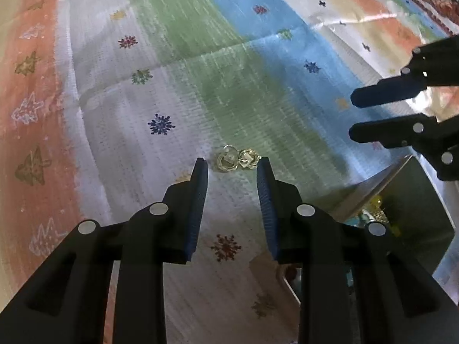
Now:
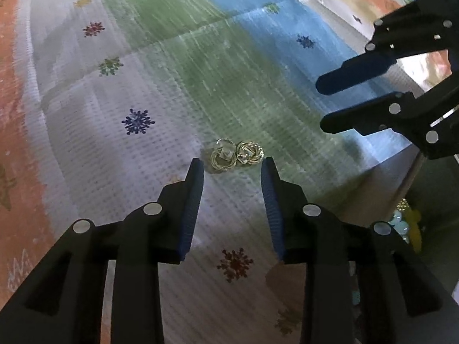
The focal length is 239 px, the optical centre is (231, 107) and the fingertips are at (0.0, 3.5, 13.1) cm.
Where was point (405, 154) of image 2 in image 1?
[382, 173]
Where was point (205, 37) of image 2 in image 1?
[224, 58]
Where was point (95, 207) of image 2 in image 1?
[120, 189]
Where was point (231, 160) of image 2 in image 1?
[234, 163]
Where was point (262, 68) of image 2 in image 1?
[270, 89]
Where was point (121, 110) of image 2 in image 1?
[148, 114]
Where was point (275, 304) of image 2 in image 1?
[254, 287]
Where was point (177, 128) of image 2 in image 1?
[191, 133]
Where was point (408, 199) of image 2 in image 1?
[389, 215]
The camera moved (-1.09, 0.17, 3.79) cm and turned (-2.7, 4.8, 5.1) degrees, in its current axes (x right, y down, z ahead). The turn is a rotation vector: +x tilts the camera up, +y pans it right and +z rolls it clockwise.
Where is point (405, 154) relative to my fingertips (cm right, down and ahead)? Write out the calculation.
In image 1: (382, 173)
Lens distortion: too large to triangulate
Estimated depth ≈ 13.3 cm
Right of the camera ≈ 12.2 cm
Down from the camera ≈ 3.3 cm
From the fingertips = (right, down, depth) − fingertips = (12.2, 3.3, 13.3) − (0.0, 3.5, 13.1) = (12.2, -0.2, 0.2) cm
Between the fingers? no
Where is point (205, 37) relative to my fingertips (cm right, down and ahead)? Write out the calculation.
In image 1: (224, 58)
Lens distortion: too large to triangulate
Estimated depth ≈ 21.9 cm
Right of the camera ≈ -2.4 cm
Down from the camera ≈ -6.7 cm
From the fingertips = (right, down, depth) − fingertips = (-2.4, -6.7, 21.9) − (0.0, 3.5, 13.1) = (-2.4, -10.2, 8.8) cm
Between the fingers? no
